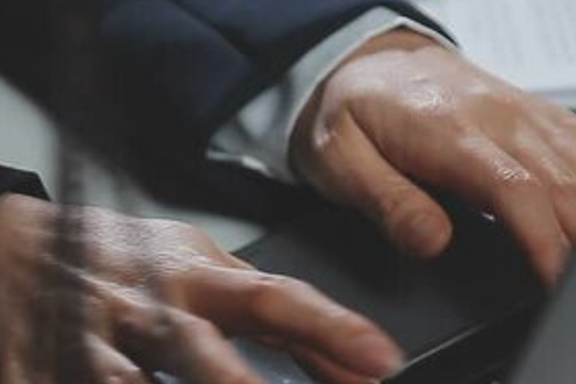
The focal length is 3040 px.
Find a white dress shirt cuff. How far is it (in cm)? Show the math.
Position in the image: (294, 93)
Edge pixels: (213, 160), (393, 11)
Span in the image = √((393 - 213)² + (160 - 11)²) = 234 px
True span ≈ 7.8 cm
Distance = focal length · true span / span in the image = 3040 · 7.8 / 234 = 101.3 cm
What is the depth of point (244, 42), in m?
1.03
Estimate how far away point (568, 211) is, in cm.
97.2
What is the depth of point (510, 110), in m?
1.01
